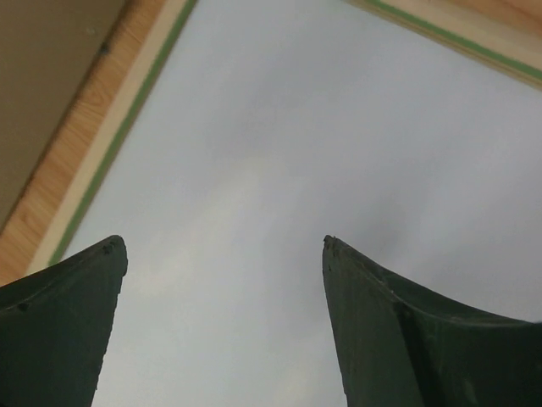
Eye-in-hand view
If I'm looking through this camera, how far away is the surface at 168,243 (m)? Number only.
0.270
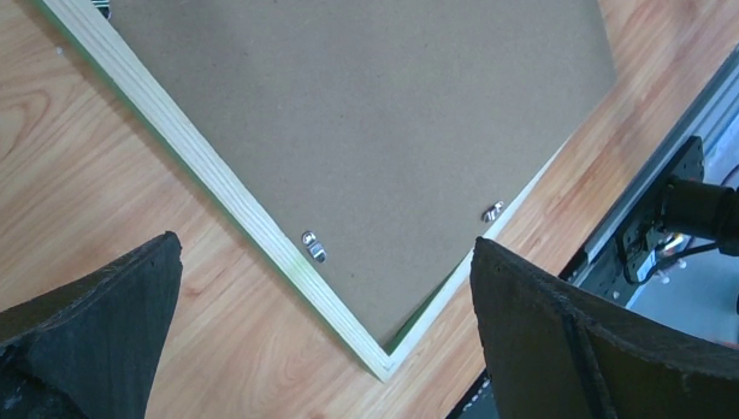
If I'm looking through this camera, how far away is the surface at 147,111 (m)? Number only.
0.230
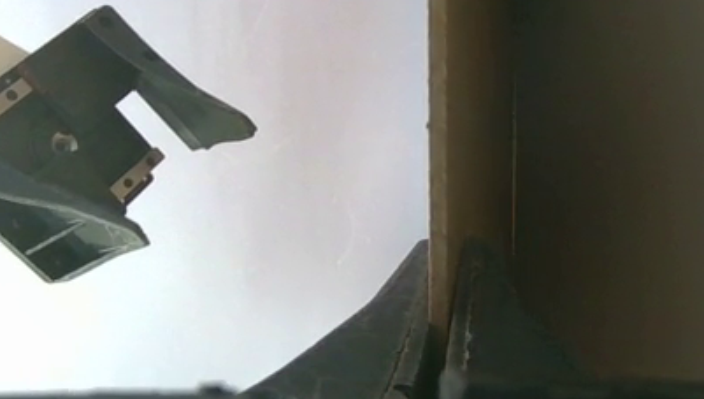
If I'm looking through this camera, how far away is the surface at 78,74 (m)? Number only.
0.465
